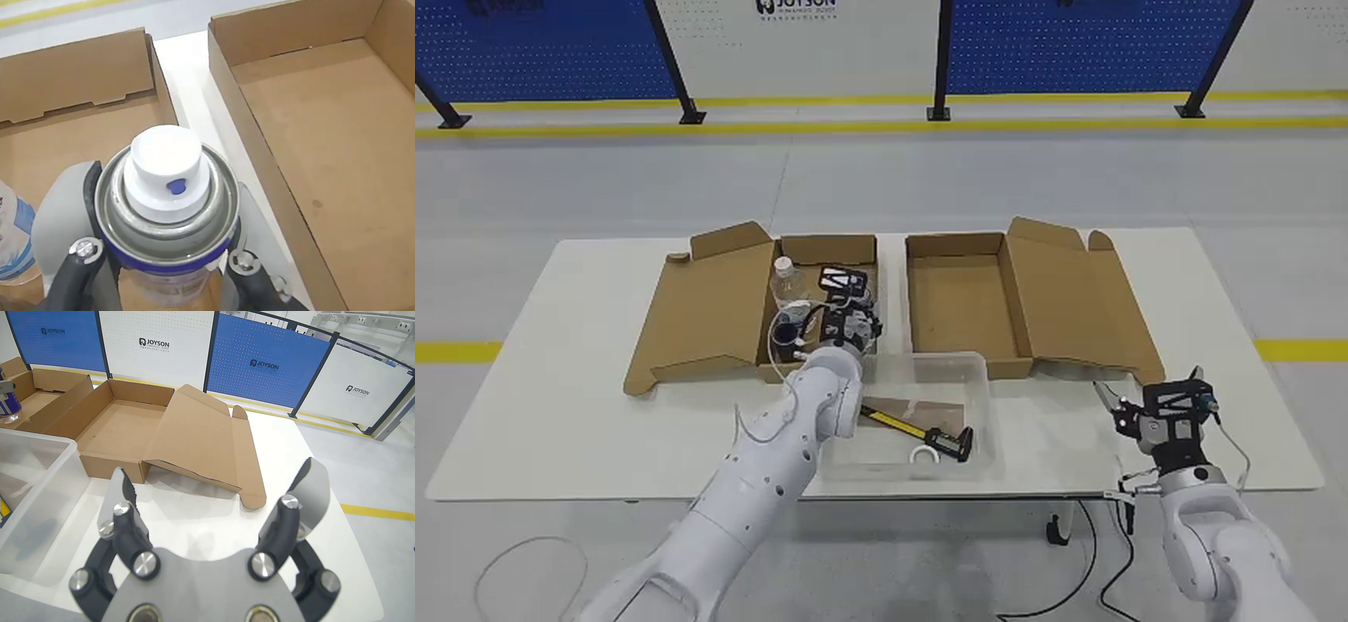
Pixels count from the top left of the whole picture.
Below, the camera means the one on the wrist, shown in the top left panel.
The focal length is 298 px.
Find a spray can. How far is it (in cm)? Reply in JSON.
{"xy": [166, 195], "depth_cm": 8.9}
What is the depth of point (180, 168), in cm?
8.4
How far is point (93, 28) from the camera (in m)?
1.763
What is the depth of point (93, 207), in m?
0.112
